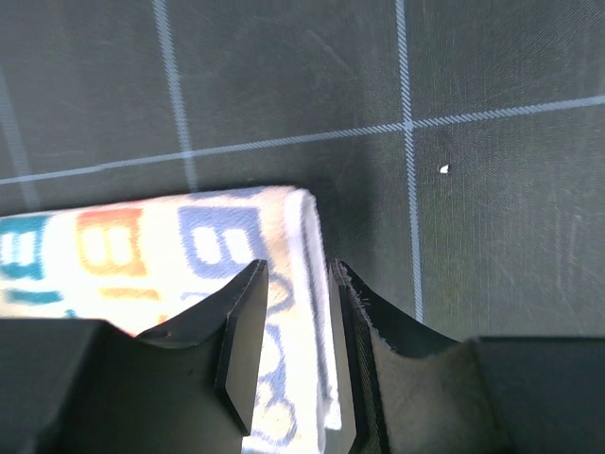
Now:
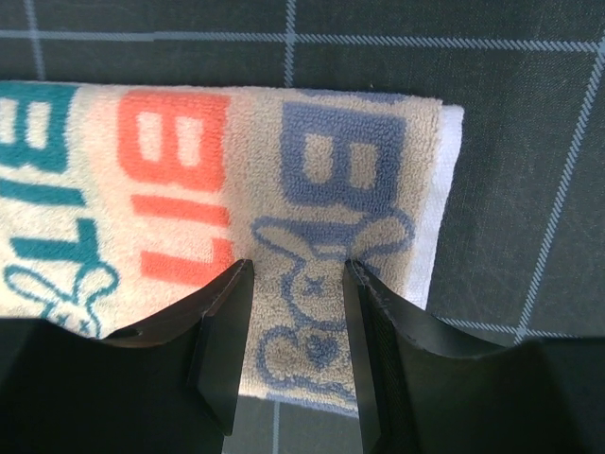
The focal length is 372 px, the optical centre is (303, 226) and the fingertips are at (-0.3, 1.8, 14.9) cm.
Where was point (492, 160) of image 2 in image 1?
[353, 220]
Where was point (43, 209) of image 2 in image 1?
[35, 308]
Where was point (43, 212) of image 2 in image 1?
[36, 310]
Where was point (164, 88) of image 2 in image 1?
[103, 207]
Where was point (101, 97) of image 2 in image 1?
[64, 222]
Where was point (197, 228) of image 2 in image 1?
[138, 308]
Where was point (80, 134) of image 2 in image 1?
[53, 251]
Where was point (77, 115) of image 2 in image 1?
[50, 237]
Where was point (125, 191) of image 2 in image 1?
[86, 288]
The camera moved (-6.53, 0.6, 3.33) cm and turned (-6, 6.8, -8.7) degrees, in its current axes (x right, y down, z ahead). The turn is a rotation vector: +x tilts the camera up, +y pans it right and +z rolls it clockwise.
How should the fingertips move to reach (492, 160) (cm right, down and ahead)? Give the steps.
Same point in image 1: (353, 220)
Lens distortion: small
With the camera's turn undone = (353, 220) rotated by (6, -6.8, 8.7) degrees = (312, 185)
Parallax in x = 312 - 492 = -180 px
Pixels from centre = 312 - 303 = 9 px
Depth = (focal length * move right - pixels from centre * move ahead) / parallax = (372 * (-6.53) - 9 * 3.33) / (-180) = (-2429.16 - 29.97) / (-180) = -2459.13 / (-180) = 13.7 cm
Right of the camera = (x - centre x) * depth / focal length = (492 - 303) * 13.7 / 372 = 7.0 cm
Down from the camera = (y - centre y) * depth / focal length = (160 - 226) * 13.7 / 372 = -2.4 cm
From the fingertips = (right, down, depth) - fingertips = (7.0, -2.4, 13.7) - (-0.3, 1.8, 14.9) = (7.3, -4.2, -1.2) cm
Between the fingers? no
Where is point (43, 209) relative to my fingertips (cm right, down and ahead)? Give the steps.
Same point in image 1: (35, 308)
Lens distortion: small
With the camera's turn undone = (35, 308) rotated by (6, -6.8, 8.7) degrees = (-42, 226)
Parallax in x = -42 - 43 = -85 px
Pixels from centre = -42 - 303 = -345 px
Depth = (focal length * move right - pixels from centre * move ahead) / parallax = (372 * (-6.53) - (-345) * 3.33) / (-85) = (-2429.16 - (-1148.85)) / (-85) = -1280.31 / (-85) = 15.1 cm
Right of the camera: about -10.8 cm
Down from the camera: about -0.7 cm
From the fingertips = (right, down, depth) - fingertips = (-10.8, -0.7, 15.1) - (-0.3, 1.8, 14.9) = (-10.5, -2.5, 0.2) cm
Between the fingers? no
